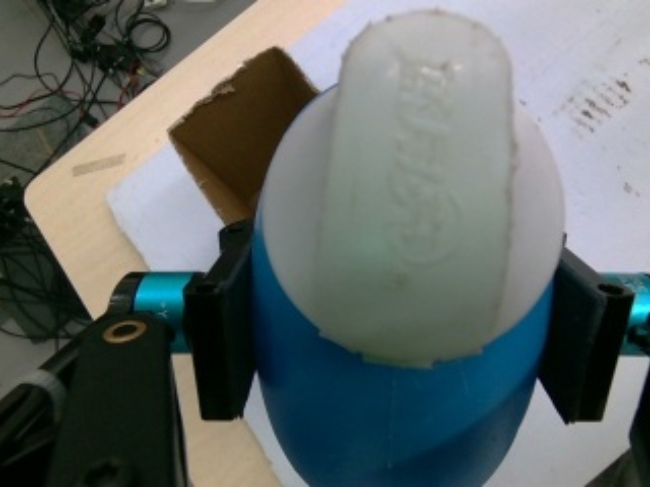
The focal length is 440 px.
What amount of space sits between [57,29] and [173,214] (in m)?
1.273

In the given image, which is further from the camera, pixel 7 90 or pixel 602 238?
pixel 7 90

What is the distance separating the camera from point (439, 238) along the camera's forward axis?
59mm

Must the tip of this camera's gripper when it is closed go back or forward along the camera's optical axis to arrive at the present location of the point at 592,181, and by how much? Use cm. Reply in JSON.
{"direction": "forward", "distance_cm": 28.7}

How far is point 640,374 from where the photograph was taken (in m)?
0.361

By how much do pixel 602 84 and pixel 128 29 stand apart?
1.339m

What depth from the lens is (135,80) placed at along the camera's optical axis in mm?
1300

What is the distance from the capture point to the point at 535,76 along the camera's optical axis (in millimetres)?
427

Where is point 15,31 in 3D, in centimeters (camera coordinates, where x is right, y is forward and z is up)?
(-95.5, 140.5, 65.7)

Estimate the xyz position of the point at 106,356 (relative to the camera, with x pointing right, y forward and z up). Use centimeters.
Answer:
(-3.2, 6.6, -1.6)

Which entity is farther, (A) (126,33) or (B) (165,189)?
(A) (126,33)

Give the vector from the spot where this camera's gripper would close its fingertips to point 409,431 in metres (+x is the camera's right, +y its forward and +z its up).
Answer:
(-0.001, -0.033, -0.031)

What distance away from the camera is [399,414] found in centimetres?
7.6

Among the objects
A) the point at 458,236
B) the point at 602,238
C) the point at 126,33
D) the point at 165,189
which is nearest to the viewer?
the point at 458,236

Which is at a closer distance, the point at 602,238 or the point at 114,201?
the point at 602,238

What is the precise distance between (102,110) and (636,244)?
1.357 m

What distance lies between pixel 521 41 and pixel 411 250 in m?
0.468

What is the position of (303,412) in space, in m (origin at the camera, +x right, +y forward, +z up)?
(-0.004, 0.083, -0.032)

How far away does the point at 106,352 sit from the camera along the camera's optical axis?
67mm

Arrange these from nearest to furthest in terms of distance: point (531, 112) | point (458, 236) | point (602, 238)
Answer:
point (458, 236) → point (602, 238) → point (531, 112)

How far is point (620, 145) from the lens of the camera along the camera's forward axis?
399 millimetres

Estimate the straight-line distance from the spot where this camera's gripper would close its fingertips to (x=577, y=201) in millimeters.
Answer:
363

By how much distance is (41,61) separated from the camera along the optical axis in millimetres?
1369

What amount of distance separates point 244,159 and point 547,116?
0.956 ft

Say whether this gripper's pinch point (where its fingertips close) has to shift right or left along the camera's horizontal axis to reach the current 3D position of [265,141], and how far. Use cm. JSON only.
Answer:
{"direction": "left", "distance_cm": 6.4}

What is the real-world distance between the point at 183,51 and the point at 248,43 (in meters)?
0.920

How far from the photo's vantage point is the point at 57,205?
1.684ft
